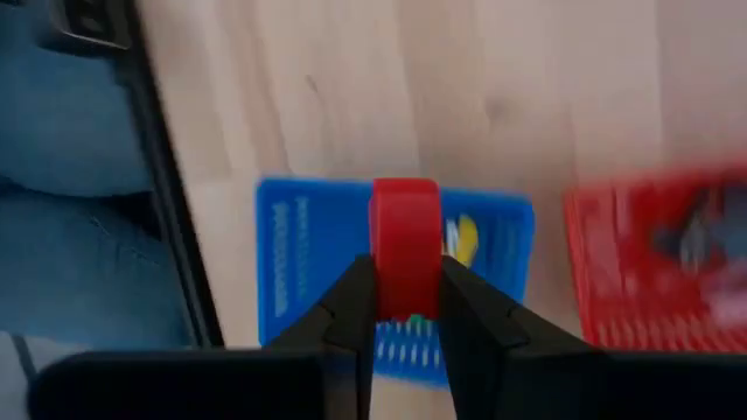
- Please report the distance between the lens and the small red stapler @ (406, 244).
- ~9.5 centimeters
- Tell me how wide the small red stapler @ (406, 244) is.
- ~1.7 centimeters
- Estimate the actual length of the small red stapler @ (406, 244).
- ~3.6 centimeters
